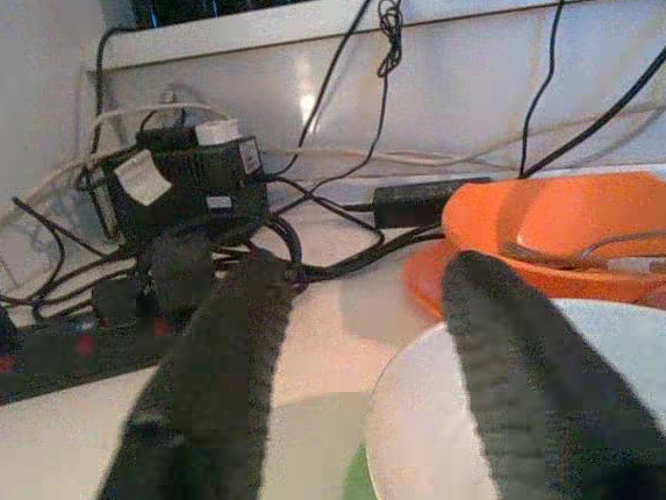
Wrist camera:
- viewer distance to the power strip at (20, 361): 335mm
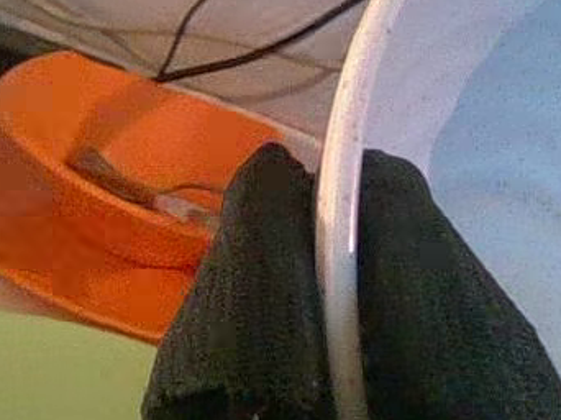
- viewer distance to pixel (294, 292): 64mm
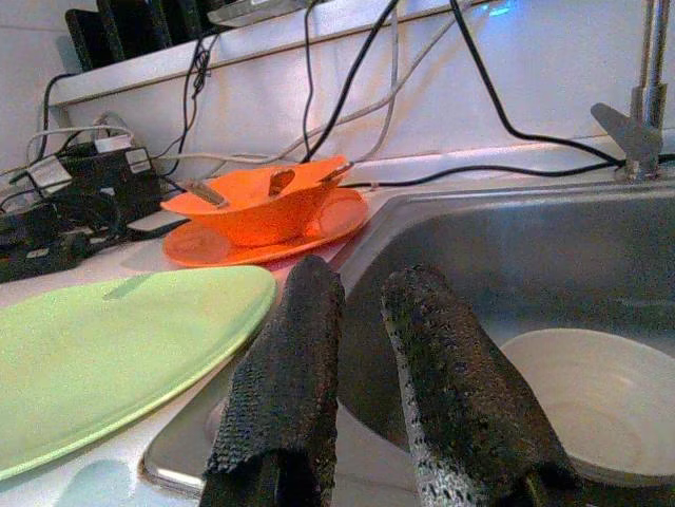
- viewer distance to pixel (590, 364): 403mm
